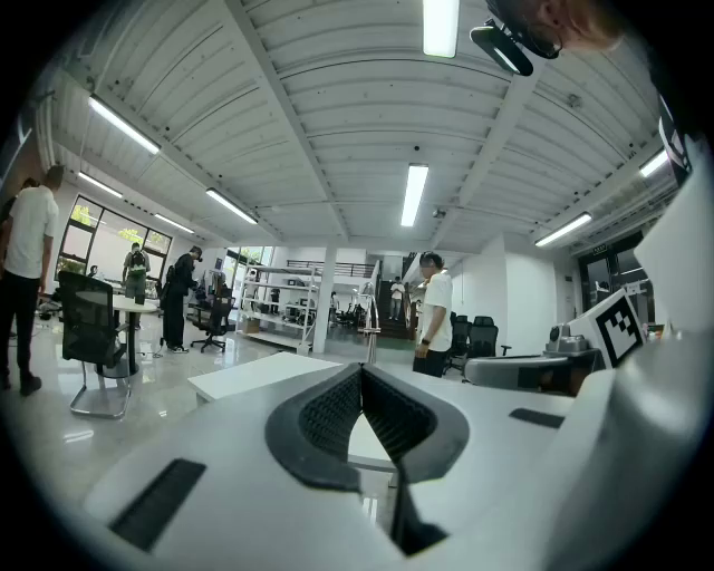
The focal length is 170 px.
Checking: how far is pixel 507,202 from my camera right now? (in feet) Number only.
Answer: 6.4
Can you see whether pixel 428,231 or pixel 402,146 is farther from the camera?
Answer: pixel 428,231
I want to know how far pixel 310,319 is from the camera. (in feet) Number only.
Answer: 12.6
From this vantage point, how far off is pixel 319,215? (in feet) Number only.
Answer: 10.4
I need to know which of pixel 244,207 and pixel 510,289 is farther from the camera.
Answer: pixel 244,207
